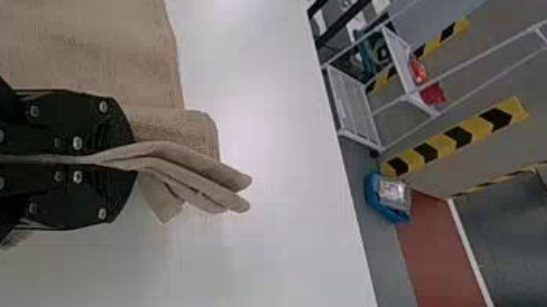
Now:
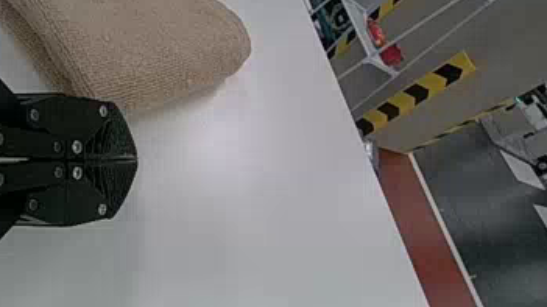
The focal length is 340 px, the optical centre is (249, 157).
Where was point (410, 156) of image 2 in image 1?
[449, 202]
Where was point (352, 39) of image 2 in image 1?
[393, 75]
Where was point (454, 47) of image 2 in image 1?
[503, 91]
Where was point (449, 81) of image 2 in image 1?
[496, 127]
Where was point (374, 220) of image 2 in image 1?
[346, 290]
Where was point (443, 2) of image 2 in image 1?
[494, 43]
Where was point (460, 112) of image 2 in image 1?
[508, 162]
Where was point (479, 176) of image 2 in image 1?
[530, 233]
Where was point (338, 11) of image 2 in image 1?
[382, 45]
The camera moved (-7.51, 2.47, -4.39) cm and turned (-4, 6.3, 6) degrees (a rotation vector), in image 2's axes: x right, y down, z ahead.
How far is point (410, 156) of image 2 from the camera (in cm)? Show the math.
Match in image 1: (449, 202)
Lens distortion: small
Corrected for the turn = (449, 202) rotated by (4, -6.3, -6) degrees = (403, 158)
Parallax in x = 403 − 410 = -7 px, too small to triangulate
Estimated depth ≈ 291.5 cm
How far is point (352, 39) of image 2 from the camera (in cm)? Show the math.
Match in image 1: (393, 75)
Lens distortion: small
Corrected for the turn = (393, 75) rotated by (4, -6.3, -6) degrees = (343, 41)
Parallax in x = 343 − 352 = -9 px, too small to triangulate
Estimated depth ≈ 233.6 cm
